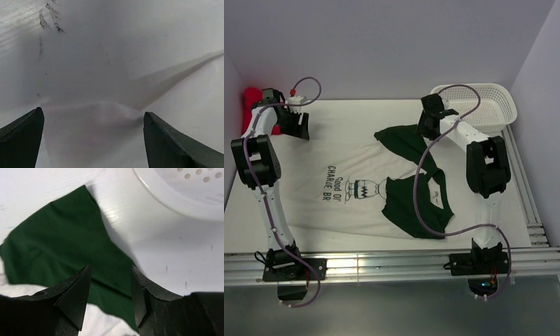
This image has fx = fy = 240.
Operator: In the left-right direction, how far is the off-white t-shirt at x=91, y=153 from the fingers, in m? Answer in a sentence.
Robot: Centering the tool tip on the off-white t-shirt at x=91, y=153 calls for a sideways translation of 0.003 m left.
